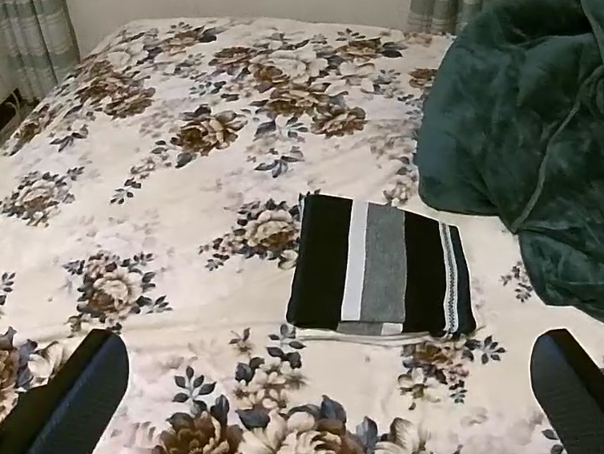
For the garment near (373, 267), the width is 12 inches.
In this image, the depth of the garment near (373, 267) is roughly 33 inches.
